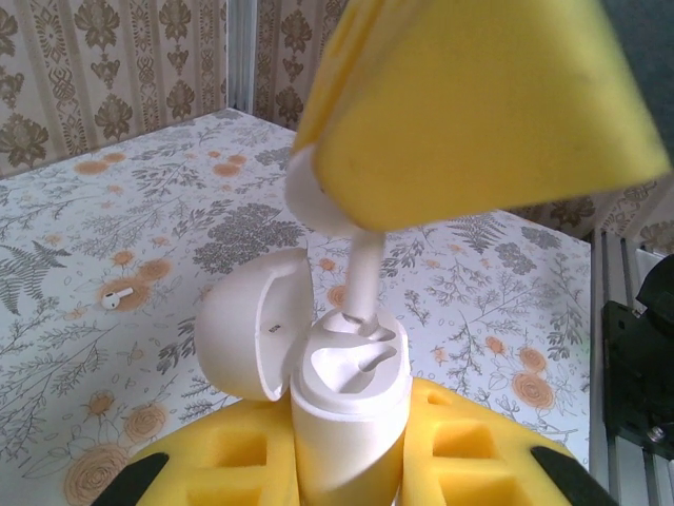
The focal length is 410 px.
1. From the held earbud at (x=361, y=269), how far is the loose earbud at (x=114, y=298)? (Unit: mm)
Approximately 370mm.
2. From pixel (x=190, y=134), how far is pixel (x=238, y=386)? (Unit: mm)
Approximately 717mm.
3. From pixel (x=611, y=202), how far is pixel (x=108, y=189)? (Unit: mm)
Approximately 741mm.
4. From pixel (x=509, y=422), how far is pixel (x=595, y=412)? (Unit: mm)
Approximately 390mm.
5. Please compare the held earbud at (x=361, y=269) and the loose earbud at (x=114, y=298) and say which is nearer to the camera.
The held earbud.
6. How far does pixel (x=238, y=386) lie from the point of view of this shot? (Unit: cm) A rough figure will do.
Approximately 6cm.
